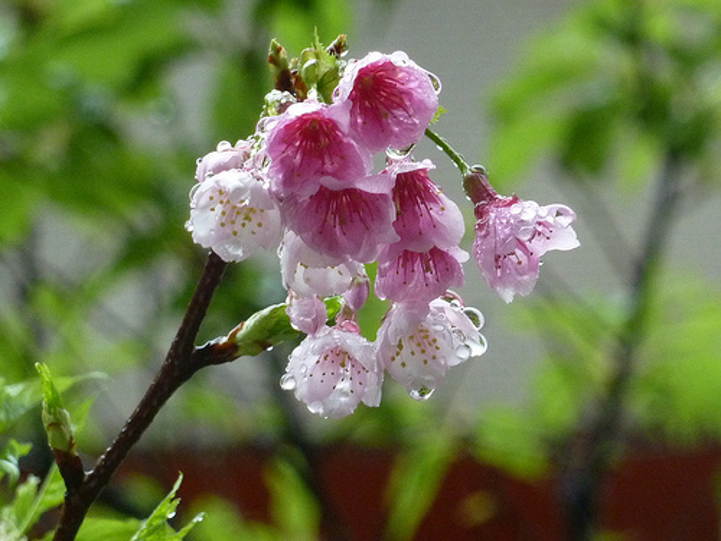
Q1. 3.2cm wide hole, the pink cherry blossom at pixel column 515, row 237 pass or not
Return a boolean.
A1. true

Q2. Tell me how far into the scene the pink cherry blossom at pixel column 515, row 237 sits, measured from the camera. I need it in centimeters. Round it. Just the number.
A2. 24

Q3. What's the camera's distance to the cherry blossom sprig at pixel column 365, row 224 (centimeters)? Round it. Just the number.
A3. 22

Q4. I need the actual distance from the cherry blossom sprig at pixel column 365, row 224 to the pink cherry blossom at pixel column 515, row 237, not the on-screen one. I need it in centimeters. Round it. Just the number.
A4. 3

